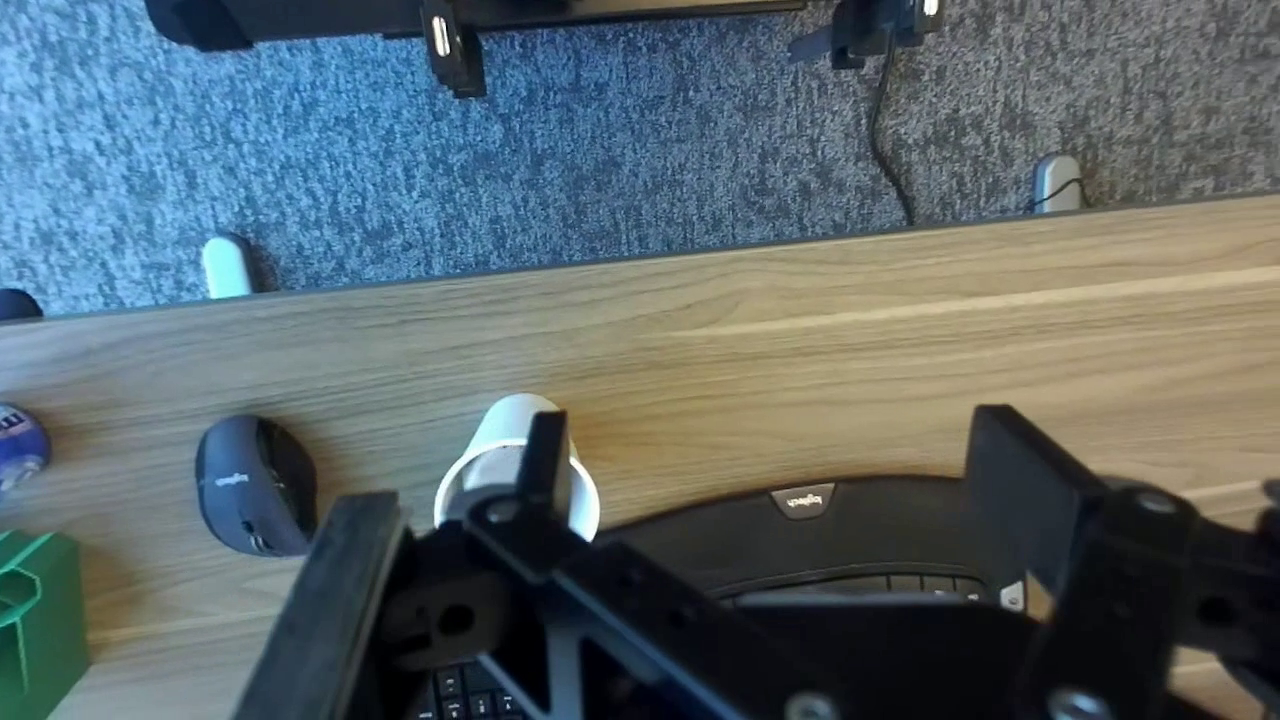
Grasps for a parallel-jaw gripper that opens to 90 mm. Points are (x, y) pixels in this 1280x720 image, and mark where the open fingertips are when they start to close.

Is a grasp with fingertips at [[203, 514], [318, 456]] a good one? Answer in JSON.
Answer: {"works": true}

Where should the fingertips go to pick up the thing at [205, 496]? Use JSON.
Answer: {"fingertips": [[189, 484], [321, 451]]}

